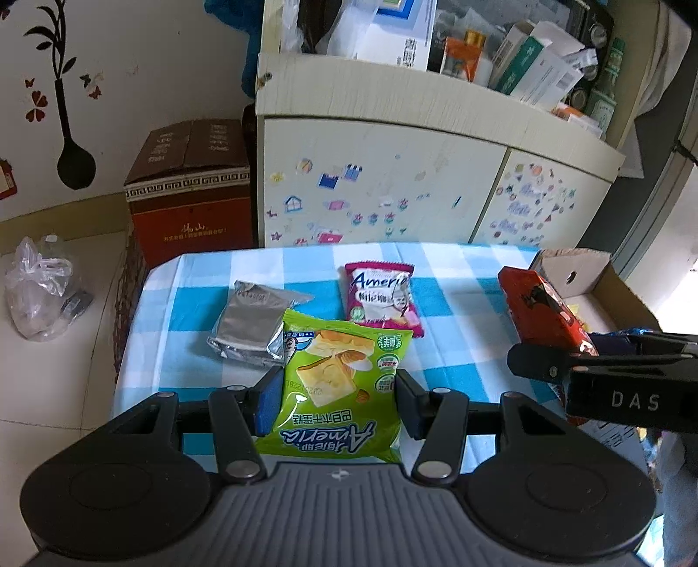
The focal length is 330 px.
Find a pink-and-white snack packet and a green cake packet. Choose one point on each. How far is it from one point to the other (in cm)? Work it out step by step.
Pink-and-white snack packet: pixel (379, 298), depth: about 29.8 cm
Green cake packet: pixel (338, 383), depth: about 14.2 cm
Offset across the image: about 5.3 cm
Depth offset = 29.8 - 14.2 = 15.6 cm
Distance = sqrt(offset across the image^2 + depth offset^2) = sqrt(5.3^2 + 15.6^2) = 16.5 cm
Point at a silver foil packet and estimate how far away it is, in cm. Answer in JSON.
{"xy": [251, 326], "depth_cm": 24.5}
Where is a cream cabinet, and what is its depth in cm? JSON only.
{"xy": [393, 175], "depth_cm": 31.1}
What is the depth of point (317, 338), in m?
0.154
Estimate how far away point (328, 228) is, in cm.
34.6
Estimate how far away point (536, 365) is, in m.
0.140
